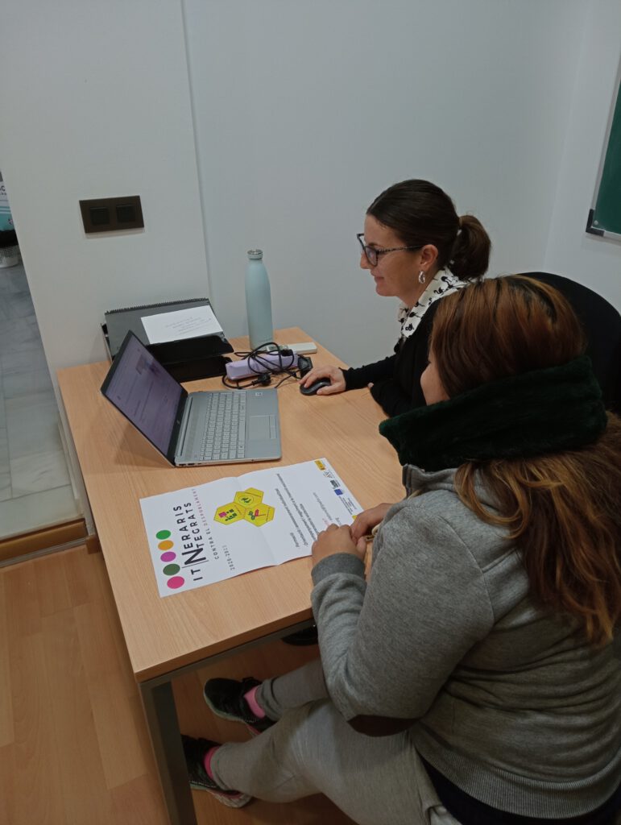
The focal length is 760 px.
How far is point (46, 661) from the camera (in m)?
1.95
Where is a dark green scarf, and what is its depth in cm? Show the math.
Pixel: (503, 420)
Edge pixels: (391, 443), (600, 399)
Apparent span = sqrt((600 - 391)^2 + (443 - 399)^2) = 214 px
Real span: about 29.2 cm
Distance = focal length * real span / apparent span = 760 * 29.2 / 214 = 103.7 cm
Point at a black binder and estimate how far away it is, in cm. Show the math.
Pixel: (171, 350)
Edge pixels: (105, 316), (229, 361)
Apparent span = sqrt((229 - 105)^2 + (361 - 316)^2) = 132 px
Real span: about 32.6 cm
Distance = focal length * real span / apparent span = 760 * 32.6 / 132 = 187.7 cm
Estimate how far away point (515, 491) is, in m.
1.02
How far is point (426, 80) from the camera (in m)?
2.26
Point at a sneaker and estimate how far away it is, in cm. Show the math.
Pixel: (204, 777)
Edge pixels: (181, 734), (235, 806)
Apparent span = sqrt((235 - 181)^2 + (806 - 734)^2) = 90 px
Real span: about 19.3 cm
Distance = focal length * real span / apparent span = 760 * 19.3 / 90 = 163.0 cm
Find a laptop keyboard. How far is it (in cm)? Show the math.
Pixel: (225, 426)
Edge pixels: (217, 459), (231, 390)
Apparent span = sqrt((231 - 217)^2 + (459 - 390)^2) = 70 px
Real span: about 15.5 cm
Distance = focal length * real span / apparent span = 760 * 15.5 / 70 = 168.3 cm
